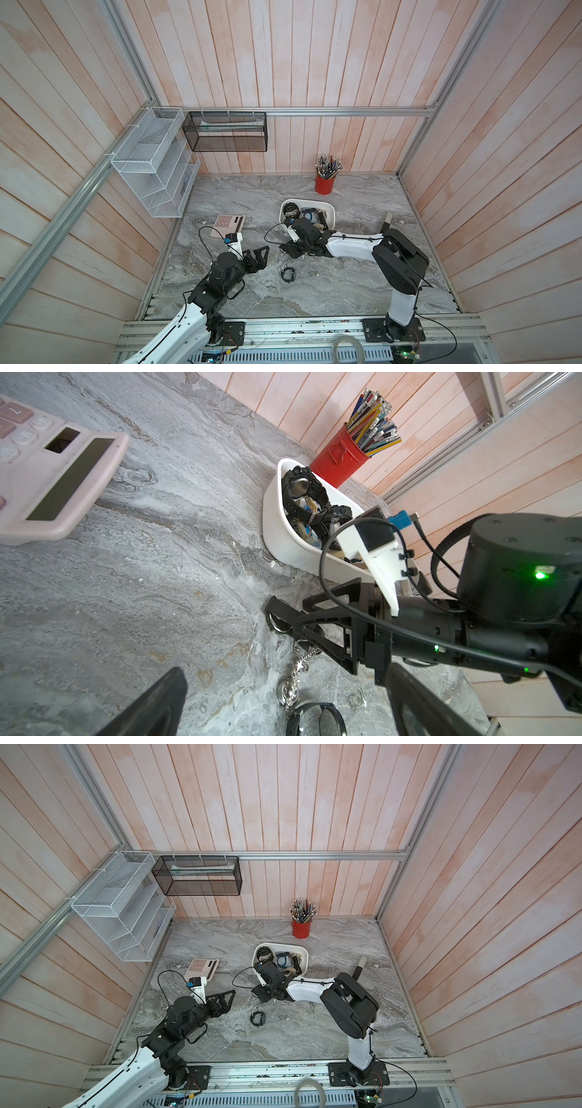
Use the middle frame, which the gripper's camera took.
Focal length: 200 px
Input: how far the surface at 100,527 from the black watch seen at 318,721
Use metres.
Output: 0.290 metres
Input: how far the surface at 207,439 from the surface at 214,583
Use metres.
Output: 0.230 metres
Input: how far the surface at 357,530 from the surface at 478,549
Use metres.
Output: 0.083 metres
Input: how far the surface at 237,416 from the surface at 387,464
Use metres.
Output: 0.554 metres
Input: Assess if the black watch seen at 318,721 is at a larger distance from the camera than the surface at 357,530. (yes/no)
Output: yes
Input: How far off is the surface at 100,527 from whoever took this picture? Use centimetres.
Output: 18.5 centimetres
